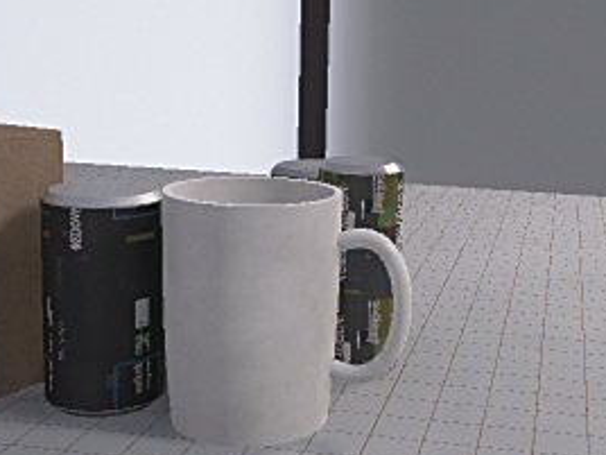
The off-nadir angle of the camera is 78°.
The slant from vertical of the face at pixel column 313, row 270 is 1°.
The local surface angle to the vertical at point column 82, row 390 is 0°.
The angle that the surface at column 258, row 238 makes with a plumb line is 0°.
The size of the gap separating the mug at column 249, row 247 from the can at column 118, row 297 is 0.7 cm.
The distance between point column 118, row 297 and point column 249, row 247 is 9.2 cm.
